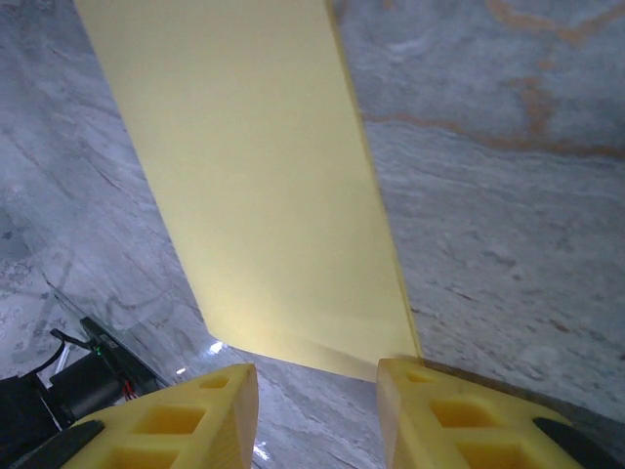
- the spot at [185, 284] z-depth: 18.2 cm.
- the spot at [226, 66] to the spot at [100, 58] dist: 7.2 cm.
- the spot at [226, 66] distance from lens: 9.1 cm.
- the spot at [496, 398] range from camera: 7.0 cm.
